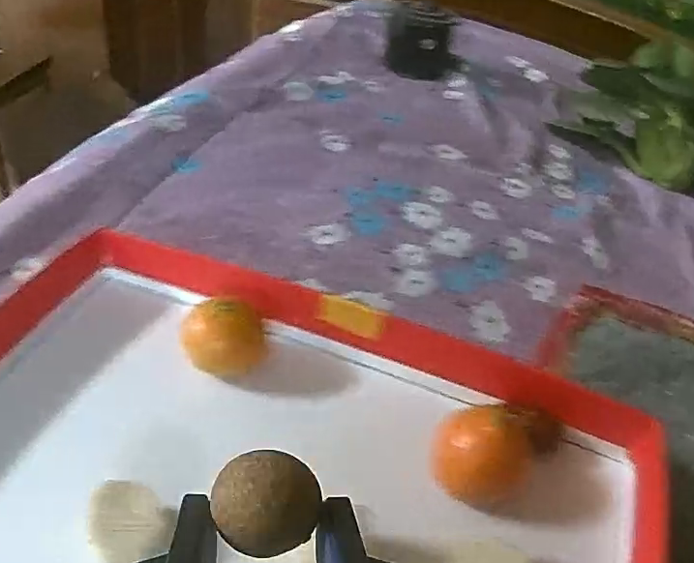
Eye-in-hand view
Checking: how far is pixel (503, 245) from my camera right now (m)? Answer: roughly 0.340 m
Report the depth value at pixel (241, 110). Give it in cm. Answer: roughly 42.1 cm
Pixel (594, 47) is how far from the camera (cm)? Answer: roughly 119.3 cm
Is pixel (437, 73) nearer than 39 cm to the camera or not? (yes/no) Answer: no
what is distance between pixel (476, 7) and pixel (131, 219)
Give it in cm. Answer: roughly 116.7 cm
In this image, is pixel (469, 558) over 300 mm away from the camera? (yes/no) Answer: no
